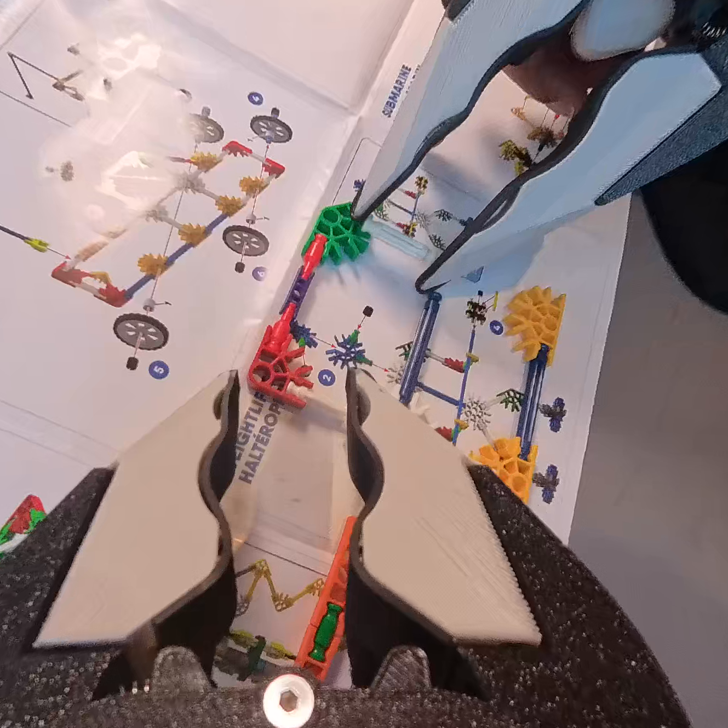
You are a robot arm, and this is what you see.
Q: Camera distance of the spot at (244, 649) (mm)? Leave out the unit.
A: 124
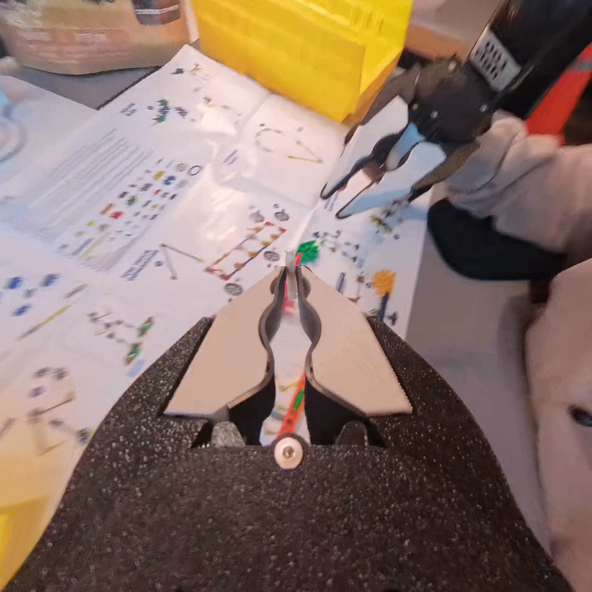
Q: Camera distance of the spot at (25, 458) (mm)? Leave out the unit.
A: 167
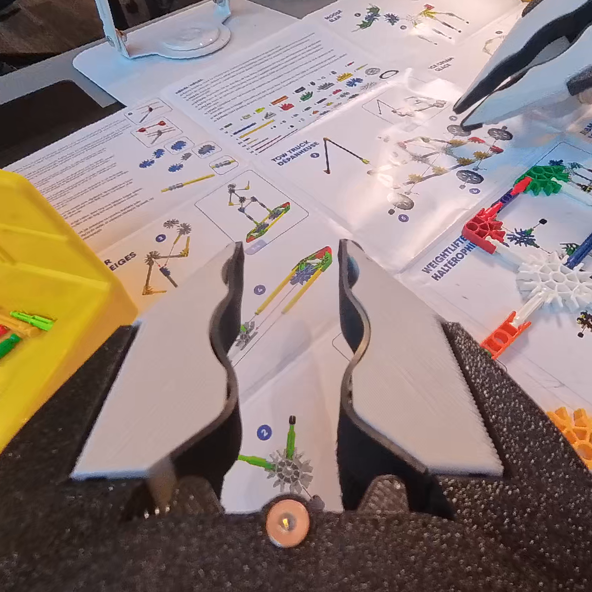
Q: Camera distance of the spot at (572, 109) (mm)? Leave out the unit.
A: 292
